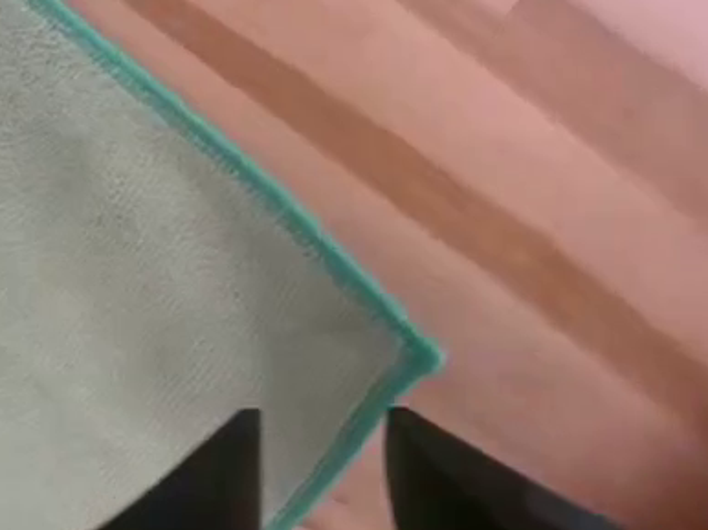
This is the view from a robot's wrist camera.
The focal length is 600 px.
**How far the fingers are from the teal-stitched hem at column 419, row 360?**
Roughly 70 millimeters.

